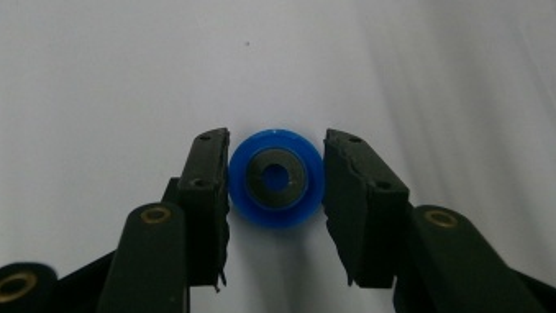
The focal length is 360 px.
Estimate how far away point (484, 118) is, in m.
0.114
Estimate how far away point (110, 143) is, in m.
0.124
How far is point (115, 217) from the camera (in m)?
0.117
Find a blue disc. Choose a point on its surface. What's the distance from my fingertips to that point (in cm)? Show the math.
Where the fingertips would meet: at (268, 158), depth ~ 11.2 cm
Blue disc: at (276, 166), depth ~ 8.9 cm
Forward = object depth - fingertip depth = 8.9 - 11.2 = -2.3 cm
Right of the fingertips ~ 0.0 cm
Down from the fingertips ~ 0.0 cm
Straight-line distance = sqrt(forward**2 + right**2 + down**2) = sqrt((-2.3)**2 + 0.0**2 + 0.0**2) = 2.3 cm
